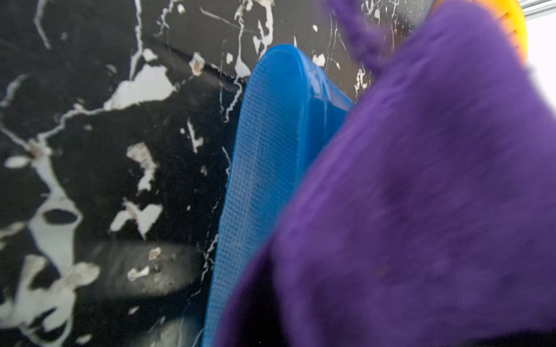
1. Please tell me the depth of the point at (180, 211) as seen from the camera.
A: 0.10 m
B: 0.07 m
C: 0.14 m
A
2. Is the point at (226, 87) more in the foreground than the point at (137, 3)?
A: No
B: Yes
A
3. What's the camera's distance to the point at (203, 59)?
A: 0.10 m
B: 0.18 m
A
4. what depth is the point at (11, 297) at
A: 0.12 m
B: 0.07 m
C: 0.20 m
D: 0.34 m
B
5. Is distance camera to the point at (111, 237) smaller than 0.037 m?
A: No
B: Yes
A
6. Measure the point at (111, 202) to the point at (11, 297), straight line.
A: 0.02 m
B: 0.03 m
B
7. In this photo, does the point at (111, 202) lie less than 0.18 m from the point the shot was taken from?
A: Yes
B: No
A
